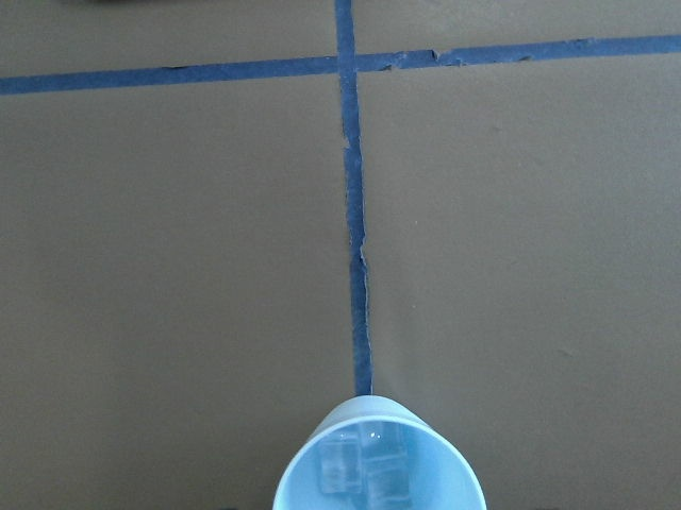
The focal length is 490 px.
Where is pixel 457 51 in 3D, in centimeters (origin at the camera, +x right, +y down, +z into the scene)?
(6.3, -11.1, 27.1)

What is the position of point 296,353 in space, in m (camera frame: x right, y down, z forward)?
(-0.024, 0.053, 0.262)

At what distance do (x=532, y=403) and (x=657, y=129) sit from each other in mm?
163

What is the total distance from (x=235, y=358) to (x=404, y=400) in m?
0.09

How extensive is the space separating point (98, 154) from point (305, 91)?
120mm

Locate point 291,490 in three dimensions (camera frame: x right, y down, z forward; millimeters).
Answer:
(-20, 92, 191)

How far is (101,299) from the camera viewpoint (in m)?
0.27

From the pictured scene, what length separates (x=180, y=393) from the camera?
10.33 inches

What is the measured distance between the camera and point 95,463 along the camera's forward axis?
261mm

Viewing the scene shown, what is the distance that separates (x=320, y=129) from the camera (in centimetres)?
27.0

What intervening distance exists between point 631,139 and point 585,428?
15.7 cm

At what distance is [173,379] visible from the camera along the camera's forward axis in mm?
263

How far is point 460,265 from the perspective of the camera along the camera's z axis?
0.865 feet

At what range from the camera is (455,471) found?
0.19 metres

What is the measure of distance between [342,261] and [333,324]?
0.111 feet

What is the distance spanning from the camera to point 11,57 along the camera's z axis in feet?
0.90

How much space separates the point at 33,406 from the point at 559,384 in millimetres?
280

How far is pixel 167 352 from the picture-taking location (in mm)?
264
